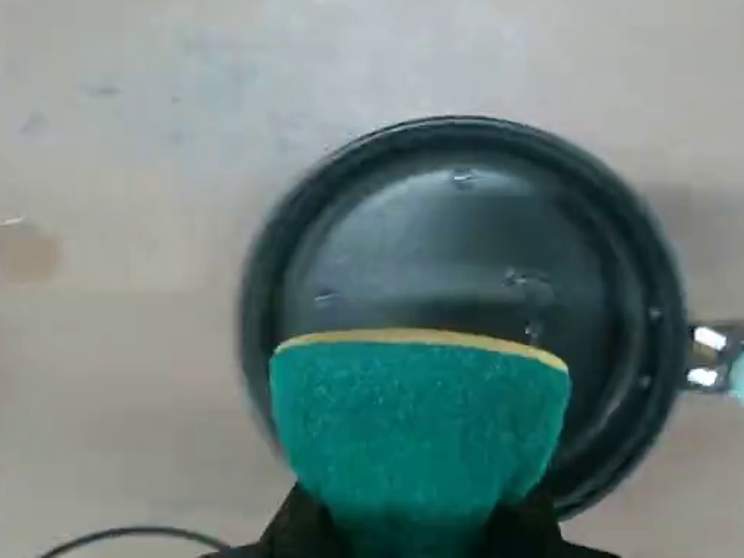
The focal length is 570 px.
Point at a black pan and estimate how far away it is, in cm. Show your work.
Pixel: (470, 238)
Opposite edges: (256, 240), (684, 361)
Size in the image = sqrt((684 - 256)^2 + (361 - 240)^2) = 445 px
Actual size ≈ 15.9 cm
Depth = focal length * actual size / size in the image = 570 * 15.9 / 445 = 20.4 cm
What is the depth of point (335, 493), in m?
0.122
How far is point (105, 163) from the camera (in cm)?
22.3
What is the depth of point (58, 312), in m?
0.243
